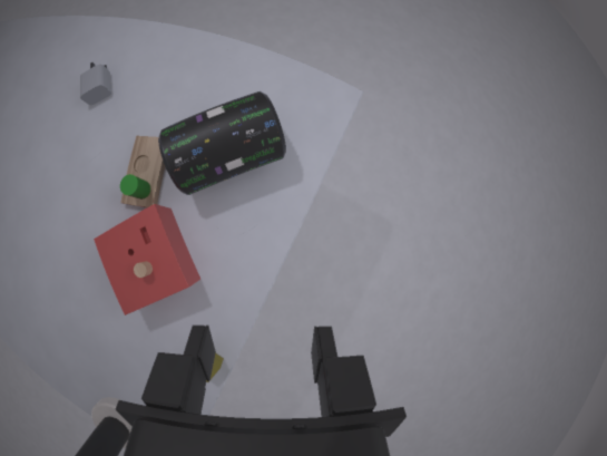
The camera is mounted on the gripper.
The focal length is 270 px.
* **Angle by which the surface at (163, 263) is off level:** 0 degrees
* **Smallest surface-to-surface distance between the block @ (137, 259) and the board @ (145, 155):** 0.7 cm
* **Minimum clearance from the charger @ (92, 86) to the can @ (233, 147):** 13.7 cm
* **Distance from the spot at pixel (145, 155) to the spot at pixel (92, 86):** 13.3 cm
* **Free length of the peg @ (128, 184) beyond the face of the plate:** 3.4 cm
